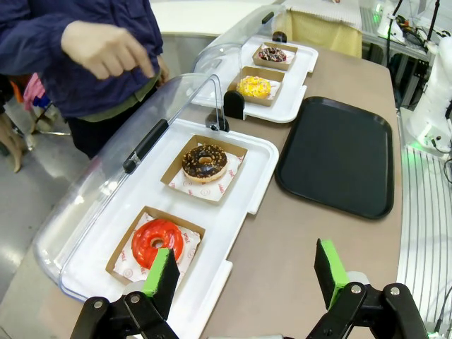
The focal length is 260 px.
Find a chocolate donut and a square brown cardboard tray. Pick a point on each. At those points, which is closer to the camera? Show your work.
Chocolate donut: pixel (205, 162), depth ≈ 52.0 cm
Square brown cardboard tray: pixel (156, 213), depth ≈ 45.4 cm
Depths: 45.4 < 52.0
Closer to the camera: square brown cardboard tray
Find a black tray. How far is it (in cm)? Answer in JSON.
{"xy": [336, 162], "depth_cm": 53.5}
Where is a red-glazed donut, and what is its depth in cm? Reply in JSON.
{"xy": [157, 232], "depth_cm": 41.8}
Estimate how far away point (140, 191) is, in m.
0.520
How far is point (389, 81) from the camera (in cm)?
74.5
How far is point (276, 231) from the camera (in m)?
0.449
